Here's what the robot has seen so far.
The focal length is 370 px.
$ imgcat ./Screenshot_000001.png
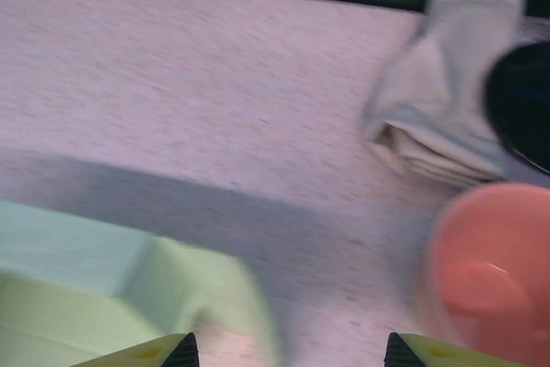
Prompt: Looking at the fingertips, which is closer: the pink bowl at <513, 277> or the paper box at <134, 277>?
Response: paper box

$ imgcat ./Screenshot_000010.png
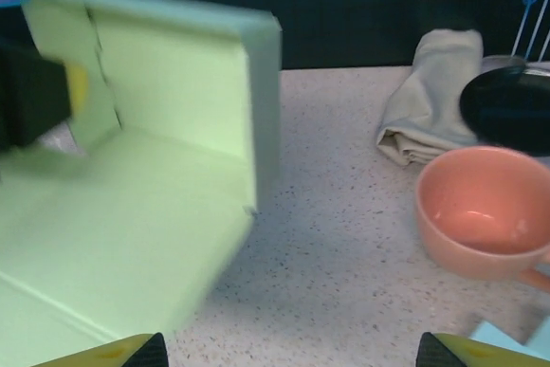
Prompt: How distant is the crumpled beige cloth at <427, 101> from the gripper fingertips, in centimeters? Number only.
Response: 41.2

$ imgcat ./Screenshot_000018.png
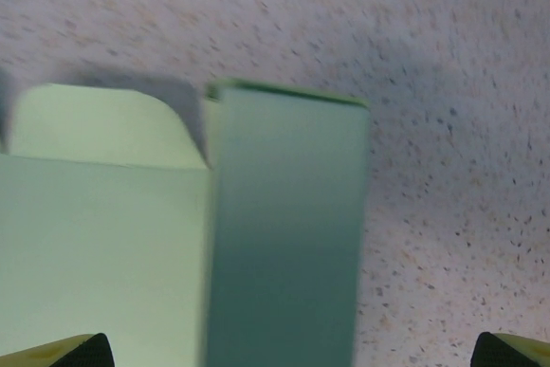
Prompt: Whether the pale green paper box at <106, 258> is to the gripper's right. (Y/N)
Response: N

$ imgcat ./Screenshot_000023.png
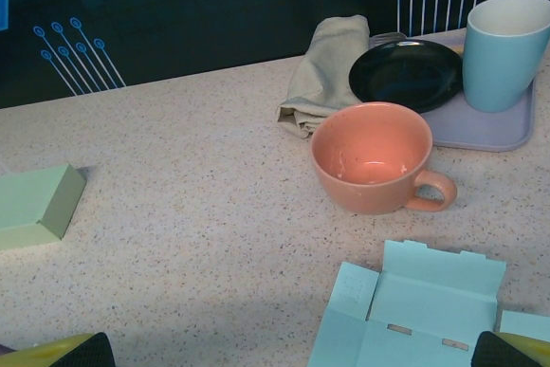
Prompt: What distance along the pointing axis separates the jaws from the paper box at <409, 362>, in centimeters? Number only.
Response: 14.9

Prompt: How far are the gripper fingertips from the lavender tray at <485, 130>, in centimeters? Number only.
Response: 42.6

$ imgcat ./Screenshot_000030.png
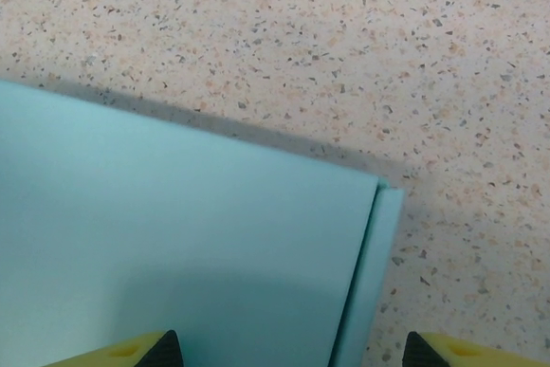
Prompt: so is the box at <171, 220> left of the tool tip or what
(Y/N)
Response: Y

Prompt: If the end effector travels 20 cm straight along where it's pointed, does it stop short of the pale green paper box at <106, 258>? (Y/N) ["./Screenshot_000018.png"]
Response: N

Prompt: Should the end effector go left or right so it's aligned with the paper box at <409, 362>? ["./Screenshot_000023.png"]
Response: right

